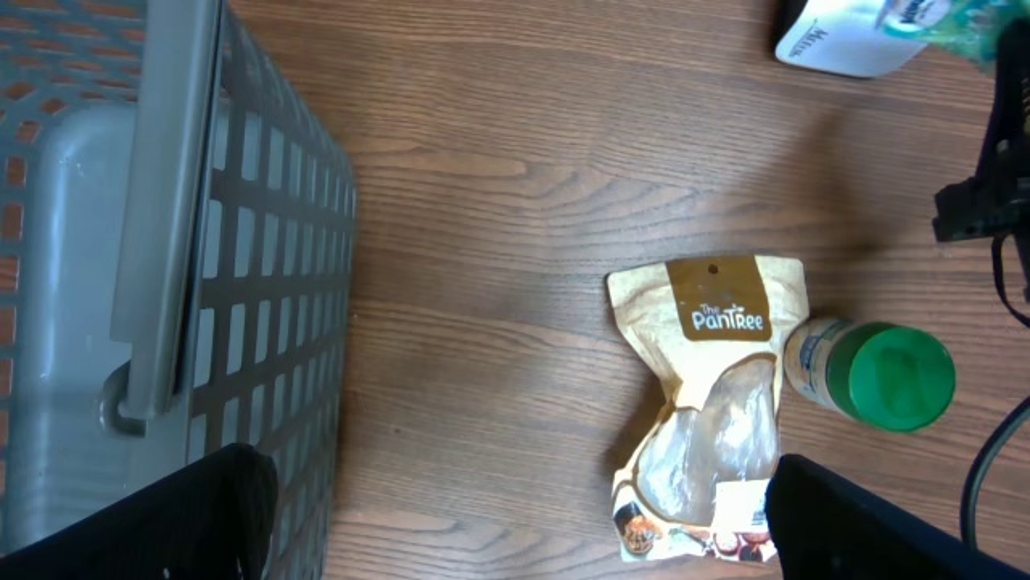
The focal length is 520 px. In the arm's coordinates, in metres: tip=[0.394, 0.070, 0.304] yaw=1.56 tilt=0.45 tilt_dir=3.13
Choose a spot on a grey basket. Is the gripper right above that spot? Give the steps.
Grey basket: pixel (181, 198)
Where the gripper would land: (515, 331)
Error right in the picture ≈ -0.082 m
Error up in the picture ≈ 0.055 m
Picture right, in the arm's axes = (cos(yaw), sin(yaw)) = (cos(1.56), sin(1.56)) = (0.011, 1.000)
Picture up, in the arm's axes = (-sin(yaw), cos(yaw)) = (-1.000, 0.011)
Move = error right × picture right + error up × picture up = -0.082 × (0.011, 1.000) + 0.055 × (-1.000, 0.011) = (-0.056, -0.081) m
Target = tip + move = (0.394, 0.070) + (-0.056, -0.081) = (0.338, -0.011) m
Length of the move = √((-0.056)² + (-0.081)²) = 0.098 m
Lined up (within 0.02 m)? 0.098 ≥ 0.02, so no
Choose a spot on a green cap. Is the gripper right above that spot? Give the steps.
Green cap: pixel (892, 368)
Where the gripper would land: (515, 331)
Error right in the picture ≈ 0.233 m
Error up in the picture ≈ -0.012 m
Picture right, in the arm's axes = (cos(yaw), sin(yaw)) = (cos(1.56), sin(1.56)) = (0.011, 1.000)
Picture up, in the arm's axes = (-sin(yaw), cos(yaw)) = (-1.000, 0.011)
Move = error right × picture right + error up × picture up = 0.233 × (0.011, 1.000) + (-0.012) × (-1.000, 0.011) = (0.015, 0.233) m
Target = tip + move = (0.394, 0.070) + (0.015, 0.233) = (0.409, 0.303) m
Length of the move = √(0.015² + 0.233²) = 0.233 m
Lined up (within 0.02 m)? 0.233 ≥ 0.02, so no
